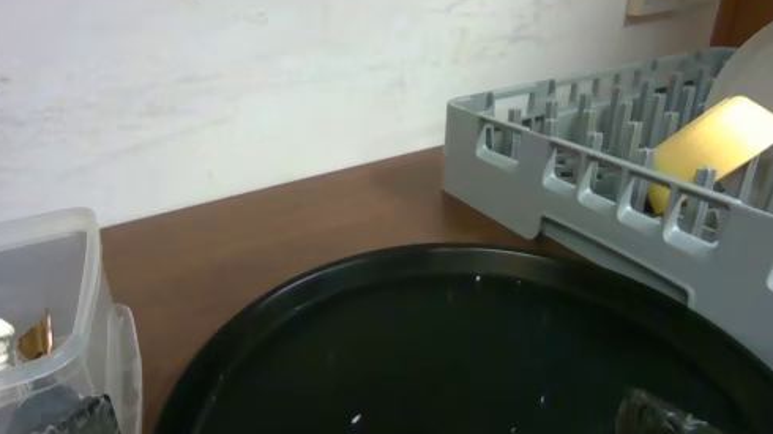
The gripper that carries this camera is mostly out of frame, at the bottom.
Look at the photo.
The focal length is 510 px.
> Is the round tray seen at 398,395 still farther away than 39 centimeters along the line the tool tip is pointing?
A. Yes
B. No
B
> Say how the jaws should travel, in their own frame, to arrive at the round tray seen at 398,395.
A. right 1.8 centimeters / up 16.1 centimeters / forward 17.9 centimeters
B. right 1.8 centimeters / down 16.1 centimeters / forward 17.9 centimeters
B
